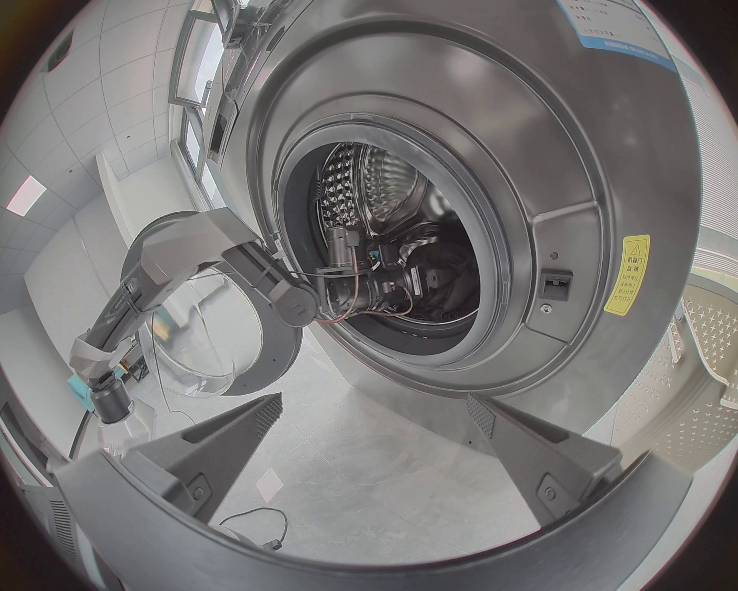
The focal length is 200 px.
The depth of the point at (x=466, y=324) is 26 centimeters.
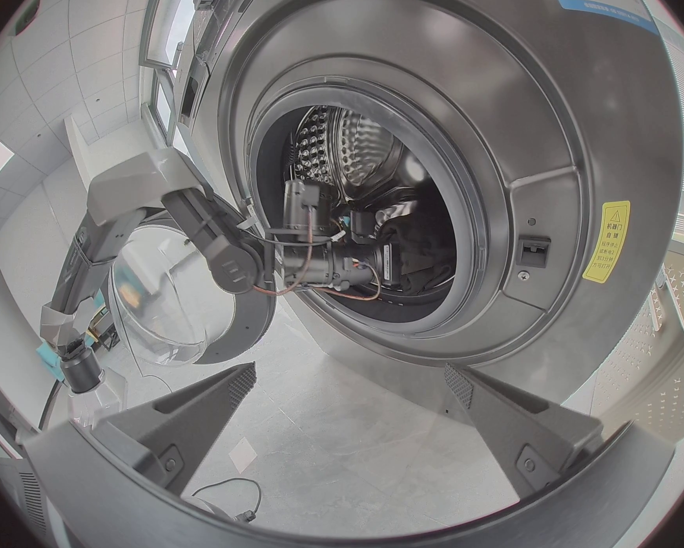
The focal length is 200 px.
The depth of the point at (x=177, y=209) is 17 centimeters.
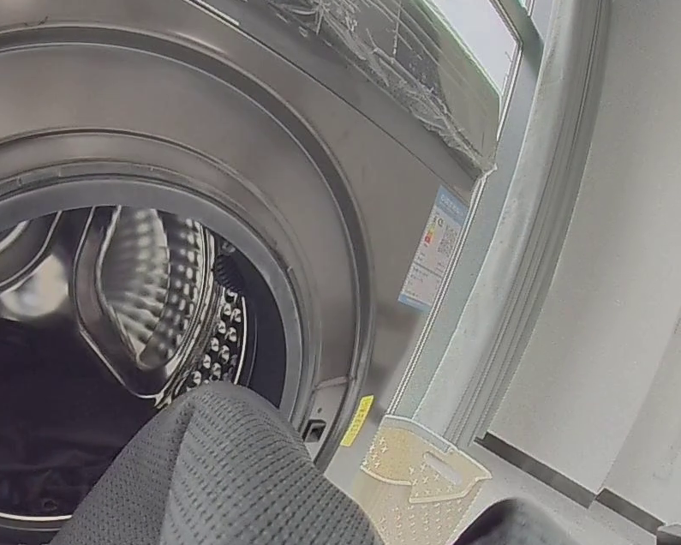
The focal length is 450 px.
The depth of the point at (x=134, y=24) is 19 centimeters.
